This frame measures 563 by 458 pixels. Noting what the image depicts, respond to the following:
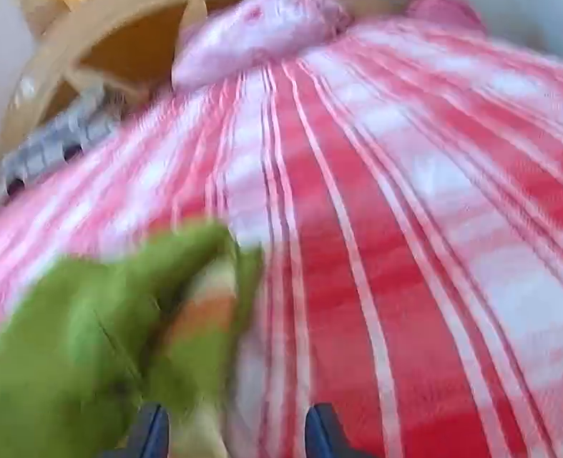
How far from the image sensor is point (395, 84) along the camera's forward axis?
0.571 meters

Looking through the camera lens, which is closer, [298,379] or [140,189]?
[298,379]

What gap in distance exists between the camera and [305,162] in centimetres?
45.2

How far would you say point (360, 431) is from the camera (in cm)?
17.0

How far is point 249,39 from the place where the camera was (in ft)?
4.068

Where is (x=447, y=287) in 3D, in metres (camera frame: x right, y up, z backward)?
(0.091, -0.029, -0.228)

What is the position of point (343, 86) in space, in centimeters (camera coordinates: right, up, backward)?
(10.2, 23.0, -67.7)

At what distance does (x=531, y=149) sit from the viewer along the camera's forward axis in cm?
31.2

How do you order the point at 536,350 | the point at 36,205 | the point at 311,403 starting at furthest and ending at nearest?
the point at 36,205
the point at 311,403
the point at 536,350

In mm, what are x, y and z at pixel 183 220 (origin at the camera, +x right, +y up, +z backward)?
(-102, 10, -456)

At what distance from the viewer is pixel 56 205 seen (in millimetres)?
875

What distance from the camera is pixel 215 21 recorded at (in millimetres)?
1459

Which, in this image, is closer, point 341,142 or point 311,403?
point 311,403

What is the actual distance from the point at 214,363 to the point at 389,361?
92mm

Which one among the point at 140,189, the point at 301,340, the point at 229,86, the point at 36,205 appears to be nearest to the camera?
the point at 301,340

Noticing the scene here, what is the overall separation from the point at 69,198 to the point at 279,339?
0.781 meters

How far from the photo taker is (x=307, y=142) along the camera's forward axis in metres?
0.505

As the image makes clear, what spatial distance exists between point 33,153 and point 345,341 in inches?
63.58

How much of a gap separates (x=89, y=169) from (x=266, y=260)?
0.867 metres

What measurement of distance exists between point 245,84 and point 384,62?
0.478 m

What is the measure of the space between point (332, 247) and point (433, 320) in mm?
111

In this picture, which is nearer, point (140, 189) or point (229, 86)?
point (140, 189)

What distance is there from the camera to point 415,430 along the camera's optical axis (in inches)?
6.28
